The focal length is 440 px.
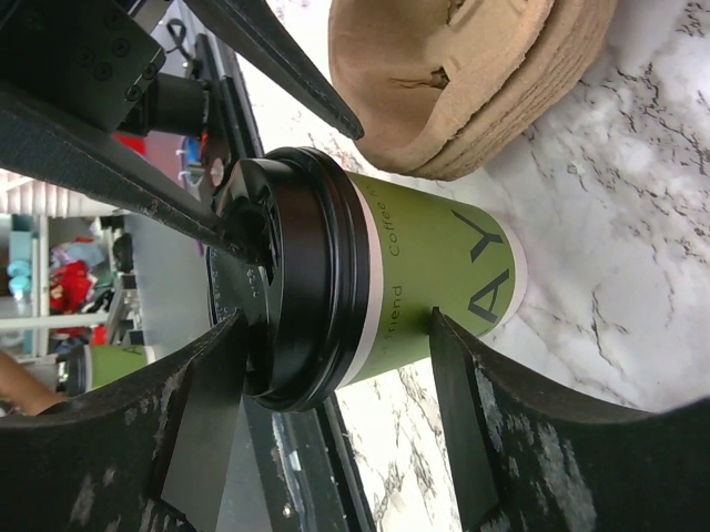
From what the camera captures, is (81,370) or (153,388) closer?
(153,388)

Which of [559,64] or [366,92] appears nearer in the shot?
[559,64]

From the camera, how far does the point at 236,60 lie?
0.448 m

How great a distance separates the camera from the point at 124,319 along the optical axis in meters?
0.866

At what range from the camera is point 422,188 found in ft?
0.802

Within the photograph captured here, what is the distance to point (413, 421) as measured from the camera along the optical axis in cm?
25.4

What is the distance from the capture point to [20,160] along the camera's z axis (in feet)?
0.346

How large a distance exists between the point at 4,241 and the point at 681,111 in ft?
8.310

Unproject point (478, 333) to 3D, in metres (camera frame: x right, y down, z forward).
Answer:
(0.050, 0.027, 0.179)

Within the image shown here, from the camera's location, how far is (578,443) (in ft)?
0.165

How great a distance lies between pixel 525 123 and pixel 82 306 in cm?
220.7

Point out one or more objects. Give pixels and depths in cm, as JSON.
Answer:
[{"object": "cup", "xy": [433, 266], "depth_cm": 14.4}]

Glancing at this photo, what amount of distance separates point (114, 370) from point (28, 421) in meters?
0.724

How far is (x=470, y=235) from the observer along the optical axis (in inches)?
6.53

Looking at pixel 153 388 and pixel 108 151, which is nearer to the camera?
pixel 153 388

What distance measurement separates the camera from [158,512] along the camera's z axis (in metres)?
0.080

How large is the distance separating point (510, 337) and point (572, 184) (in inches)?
2.87

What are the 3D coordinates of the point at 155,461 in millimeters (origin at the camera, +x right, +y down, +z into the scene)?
(-37, 36, 80)
